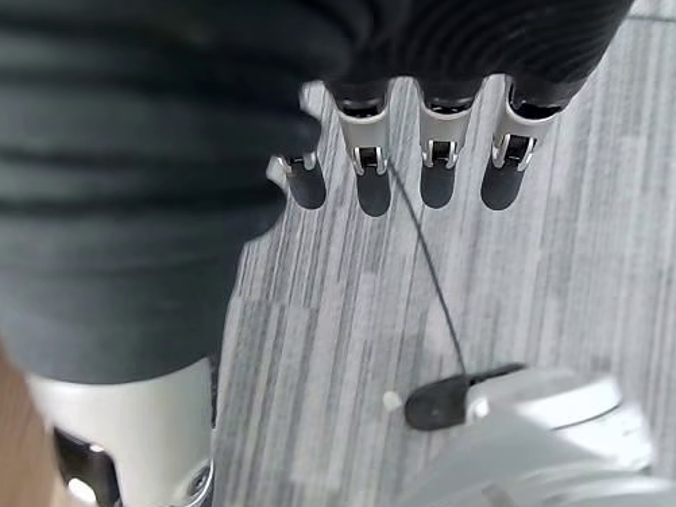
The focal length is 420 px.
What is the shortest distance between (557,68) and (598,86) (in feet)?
2.150

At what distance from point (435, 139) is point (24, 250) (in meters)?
0.131

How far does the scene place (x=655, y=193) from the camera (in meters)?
0.583

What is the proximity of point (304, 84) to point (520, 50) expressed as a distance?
0.137ft

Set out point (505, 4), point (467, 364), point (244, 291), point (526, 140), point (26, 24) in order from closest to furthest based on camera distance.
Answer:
point (26, 24)
point (505, 4)
point (526, 140)
point (467, 364)
point (244, 291)

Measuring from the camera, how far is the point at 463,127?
0.502 feet

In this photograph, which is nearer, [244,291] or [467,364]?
[467,364]

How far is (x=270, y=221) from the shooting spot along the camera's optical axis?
79 mm

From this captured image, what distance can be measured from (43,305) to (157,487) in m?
0.050

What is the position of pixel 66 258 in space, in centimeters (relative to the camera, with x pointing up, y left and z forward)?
(-0.1, 3.2, 5.3)

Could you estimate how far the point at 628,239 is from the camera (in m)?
0.578

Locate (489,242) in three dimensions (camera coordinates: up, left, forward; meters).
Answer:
(0.016, -0.216, 0.608)

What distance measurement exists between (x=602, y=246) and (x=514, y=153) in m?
0.525

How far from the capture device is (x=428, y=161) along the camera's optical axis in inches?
6.75

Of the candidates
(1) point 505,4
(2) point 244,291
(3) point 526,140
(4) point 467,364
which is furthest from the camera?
(2) point 244,291

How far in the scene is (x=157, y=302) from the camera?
2.41 inches

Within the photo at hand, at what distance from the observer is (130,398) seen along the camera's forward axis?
0.068 metres

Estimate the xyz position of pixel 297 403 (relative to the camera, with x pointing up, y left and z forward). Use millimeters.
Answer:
(-220, 59, 608)

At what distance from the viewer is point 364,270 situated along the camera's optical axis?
63.0 centimetres

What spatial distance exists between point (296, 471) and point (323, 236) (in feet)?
1.130

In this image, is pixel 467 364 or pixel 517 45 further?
pixel 467 364

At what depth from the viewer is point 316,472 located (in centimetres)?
58.4

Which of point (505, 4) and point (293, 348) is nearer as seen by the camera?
point (505, 4)
